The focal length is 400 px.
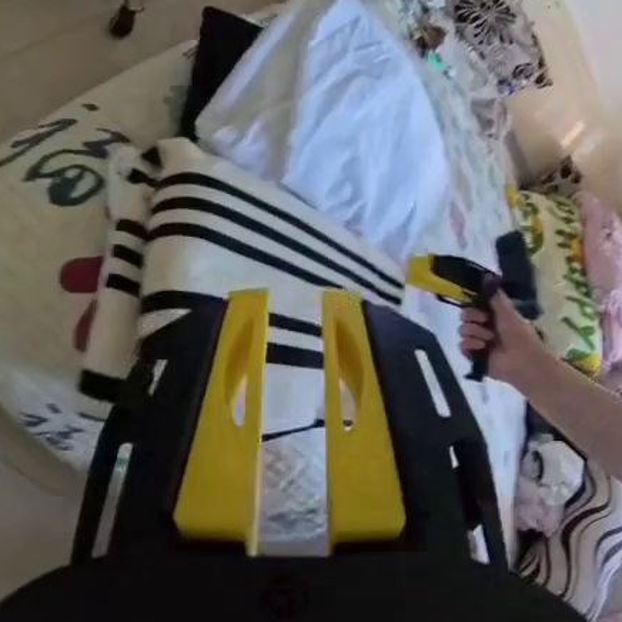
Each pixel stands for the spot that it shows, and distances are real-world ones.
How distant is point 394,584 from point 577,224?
208.1cm

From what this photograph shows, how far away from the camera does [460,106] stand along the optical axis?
1234 mm

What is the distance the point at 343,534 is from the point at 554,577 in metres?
1.249

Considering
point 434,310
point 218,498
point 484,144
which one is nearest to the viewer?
point 218,498

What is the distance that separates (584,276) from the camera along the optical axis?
1510mm

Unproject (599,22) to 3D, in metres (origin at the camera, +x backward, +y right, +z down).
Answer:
(-1.380, 1.490, -1.423)

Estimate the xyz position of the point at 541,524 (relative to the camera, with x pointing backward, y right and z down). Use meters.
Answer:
(-0.969, 0.669, 0.626)

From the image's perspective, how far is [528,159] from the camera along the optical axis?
6.409 feet

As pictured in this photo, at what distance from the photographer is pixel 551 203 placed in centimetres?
170.6

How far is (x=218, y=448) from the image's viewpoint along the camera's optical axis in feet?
0.246

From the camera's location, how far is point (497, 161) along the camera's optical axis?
4.805ft

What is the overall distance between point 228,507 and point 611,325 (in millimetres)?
1907

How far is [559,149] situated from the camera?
1883 mm

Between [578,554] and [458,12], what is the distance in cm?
198.3

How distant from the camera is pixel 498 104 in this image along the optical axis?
4.658 ft

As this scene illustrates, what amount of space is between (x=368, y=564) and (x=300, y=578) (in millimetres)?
10

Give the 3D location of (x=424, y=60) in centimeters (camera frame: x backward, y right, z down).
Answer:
(-105.8, 35.7, -76.2)

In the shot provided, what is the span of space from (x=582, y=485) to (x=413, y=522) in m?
1.364

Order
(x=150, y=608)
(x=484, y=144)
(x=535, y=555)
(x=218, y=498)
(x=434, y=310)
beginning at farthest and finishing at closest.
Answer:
(x=484, y=144)
(x=535, y=555)
(x=434, y=310)
(x=218, y=498)
(x=150, y=608)

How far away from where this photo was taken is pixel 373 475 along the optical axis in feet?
0.234

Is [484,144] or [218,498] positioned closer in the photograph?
[218,498]

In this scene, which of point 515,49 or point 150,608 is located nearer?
point 150,608

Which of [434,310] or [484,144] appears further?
[484,144]
